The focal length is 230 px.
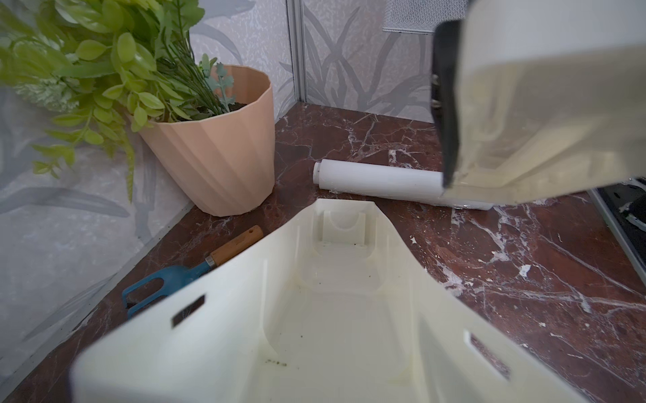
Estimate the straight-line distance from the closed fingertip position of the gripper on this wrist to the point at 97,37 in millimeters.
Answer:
270

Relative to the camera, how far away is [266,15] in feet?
1.845

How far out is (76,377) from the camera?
0.048 metres

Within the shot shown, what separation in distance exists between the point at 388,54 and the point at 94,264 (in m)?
0.769

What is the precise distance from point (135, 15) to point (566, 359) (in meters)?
0.544

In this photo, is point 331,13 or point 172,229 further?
point 331,13

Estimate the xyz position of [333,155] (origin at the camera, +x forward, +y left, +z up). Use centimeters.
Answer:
(53.6, -2.7, 9.9)

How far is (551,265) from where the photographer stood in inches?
13.31

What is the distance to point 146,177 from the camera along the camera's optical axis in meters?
0.376

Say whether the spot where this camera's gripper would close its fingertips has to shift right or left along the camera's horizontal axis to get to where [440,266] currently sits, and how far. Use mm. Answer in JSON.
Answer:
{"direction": "right", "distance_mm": 177}

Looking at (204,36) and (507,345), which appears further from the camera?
(204,36)

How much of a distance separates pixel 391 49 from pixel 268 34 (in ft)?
1.100

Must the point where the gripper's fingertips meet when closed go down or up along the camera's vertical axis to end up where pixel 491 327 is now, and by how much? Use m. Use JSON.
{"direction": "up", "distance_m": 0.018}

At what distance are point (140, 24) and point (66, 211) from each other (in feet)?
0.820

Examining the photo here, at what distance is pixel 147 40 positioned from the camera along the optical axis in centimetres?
20.8

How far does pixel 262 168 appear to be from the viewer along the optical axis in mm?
375

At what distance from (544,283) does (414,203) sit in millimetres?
206

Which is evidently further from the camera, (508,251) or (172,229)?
(172,229)

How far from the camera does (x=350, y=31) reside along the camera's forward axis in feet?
2.091

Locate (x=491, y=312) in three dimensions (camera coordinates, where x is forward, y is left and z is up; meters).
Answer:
(0.294, -0.221, -0.137)

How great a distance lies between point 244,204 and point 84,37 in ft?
0.826

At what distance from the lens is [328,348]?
12.1 centimetres

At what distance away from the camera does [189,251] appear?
36.2 cm

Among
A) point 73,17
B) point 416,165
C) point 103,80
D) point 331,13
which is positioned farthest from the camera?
point 331,13

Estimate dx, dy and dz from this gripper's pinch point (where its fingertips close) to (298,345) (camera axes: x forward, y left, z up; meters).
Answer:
(0.030, 0.013, -0.025)

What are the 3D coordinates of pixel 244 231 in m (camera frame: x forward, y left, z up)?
(0.387, 0.132, -0.050)

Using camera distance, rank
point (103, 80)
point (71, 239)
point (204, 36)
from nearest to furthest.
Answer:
point (103, 80) < point (71, 239) < point (204, 36)
